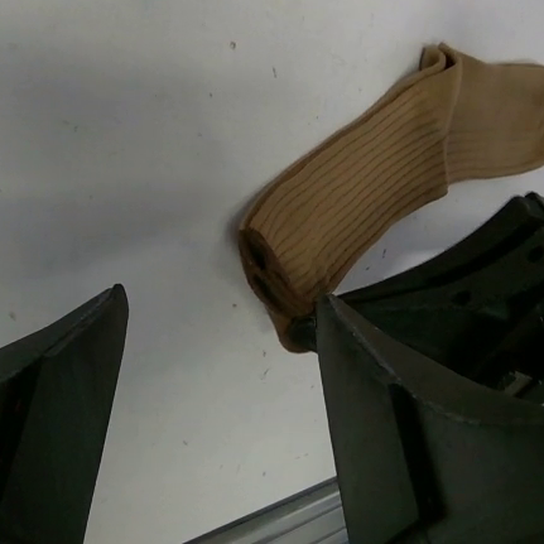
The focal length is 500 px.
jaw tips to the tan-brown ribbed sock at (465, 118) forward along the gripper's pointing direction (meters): 0.179
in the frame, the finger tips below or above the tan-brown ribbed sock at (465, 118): below
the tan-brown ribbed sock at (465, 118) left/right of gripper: right
